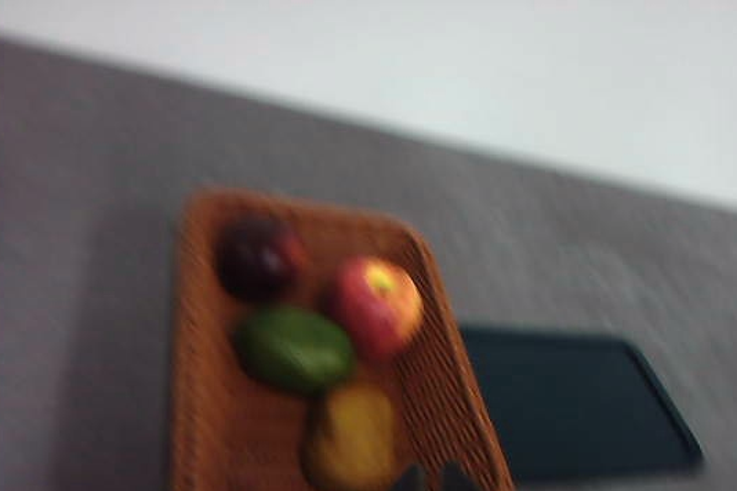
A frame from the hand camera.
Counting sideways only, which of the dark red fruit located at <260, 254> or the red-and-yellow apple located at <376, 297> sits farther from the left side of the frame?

the red-and-yellow apple

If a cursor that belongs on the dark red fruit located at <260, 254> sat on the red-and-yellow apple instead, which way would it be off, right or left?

right

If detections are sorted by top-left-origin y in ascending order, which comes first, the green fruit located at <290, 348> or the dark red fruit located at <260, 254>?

the dark red fruit

